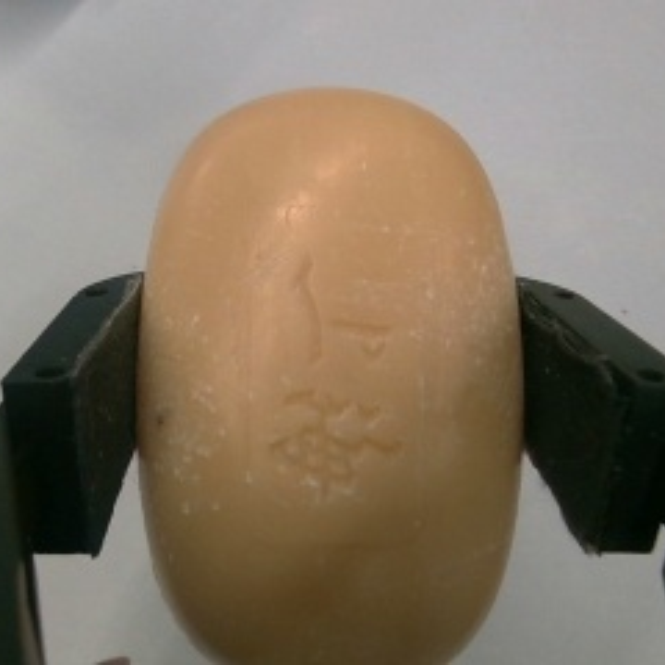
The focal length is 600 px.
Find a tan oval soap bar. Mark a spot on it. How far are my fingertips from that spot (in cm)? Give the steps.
Where the fingertips would meet: pixel (312, 306), depth ≈ 10.8 cm
Tan oval soap bar: pixel (331, 353), depth ≈ 8.0 cm
Forward = object depth − fingertip depth = 8.0 − 10.8 = -2.8 cm
Right of the fingertips ≈ 0.1 cm
Down from the fingertips ≈ 0.7 cm
Straight-line distance = √(forward² + right² + down²) = √((-2.8)² + 0.1² + 0.7²) = 2.9 cm
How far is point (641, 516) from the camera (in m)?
0.08
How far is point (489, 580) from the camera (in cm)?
8.6
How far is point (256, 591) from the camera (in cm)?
7.8
